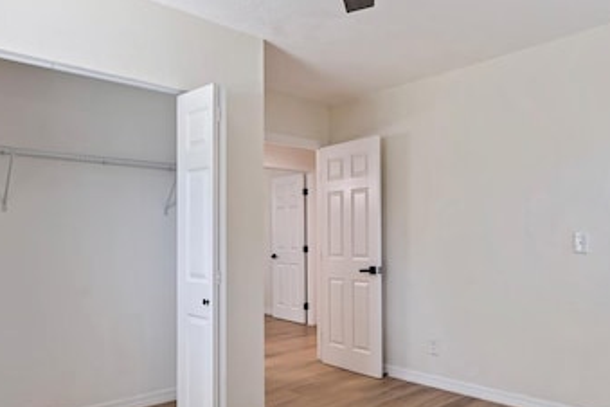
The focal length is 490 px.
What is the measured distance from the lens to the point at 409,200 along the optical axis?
431cm

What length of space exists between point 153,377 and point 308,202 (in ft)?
12.9

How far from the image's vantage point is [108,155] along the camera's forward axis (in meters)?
3.91

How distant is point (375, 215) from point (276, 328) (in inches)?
122

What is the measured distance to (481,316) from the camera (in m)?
3.67

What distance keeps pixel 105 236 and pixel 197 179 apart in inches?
48.1

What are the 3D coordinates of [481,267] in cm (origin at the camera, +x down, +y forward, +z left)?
(51, 370, -140)

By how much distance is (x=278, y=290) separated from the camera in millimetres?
7780

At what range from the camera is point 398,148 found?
14.5 ft

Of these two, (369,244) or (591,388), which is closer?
(591,388)

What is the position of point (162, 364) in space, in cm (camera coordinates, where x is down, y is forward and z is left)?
(127, 399, 108)

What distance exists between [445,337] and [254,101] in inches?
93.9

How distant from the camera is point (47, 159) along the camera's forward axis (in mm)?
3668

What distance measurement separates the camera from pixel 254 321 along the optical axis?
332cm

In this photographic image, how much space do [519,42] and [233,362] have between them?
292cm

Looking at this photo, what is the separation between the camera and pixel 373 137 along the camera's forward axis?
14.7 ft

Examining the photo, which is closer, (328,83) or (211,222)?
(211,222)

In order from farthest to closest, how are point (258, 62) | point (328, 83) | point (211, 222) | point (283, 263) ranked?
point (283, 263) → point (328, 83) → point (258, 62) → point (211, 222)

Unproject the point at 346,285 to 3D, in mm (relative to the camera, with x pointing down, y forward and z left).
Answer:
(795, 4682, -421)

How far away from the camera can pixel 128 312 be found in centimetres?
390

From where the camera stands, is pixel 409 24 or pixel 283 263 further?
pixel 283 263

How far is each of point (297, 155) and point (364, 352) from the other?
346 centimetres

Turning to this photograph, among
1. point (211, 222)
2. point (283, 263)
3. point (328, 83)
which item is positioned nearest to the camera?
point (211, 222)
